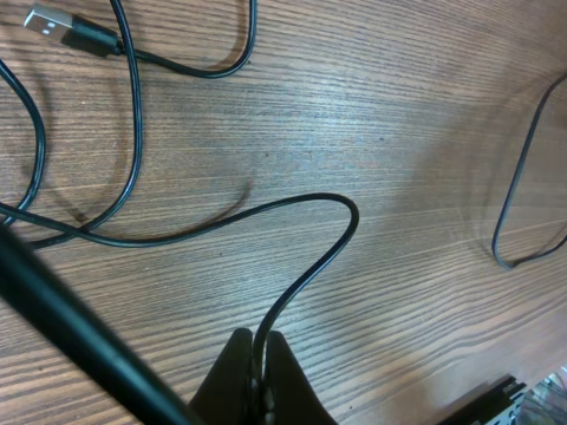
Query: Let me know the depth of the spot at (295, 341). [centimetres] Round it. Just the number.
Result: 26
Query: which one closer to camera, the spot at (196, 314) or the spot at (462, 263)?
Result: spot at (196, 314)
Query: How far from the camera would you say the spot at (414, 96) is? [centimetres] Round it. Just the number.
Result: 26
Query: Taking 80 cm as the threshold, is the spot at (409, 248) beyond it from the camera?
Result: no
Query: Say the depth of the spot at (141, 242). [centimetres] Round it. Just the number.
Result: 18
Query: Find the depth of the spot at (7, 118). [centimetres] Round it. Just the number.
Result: 14
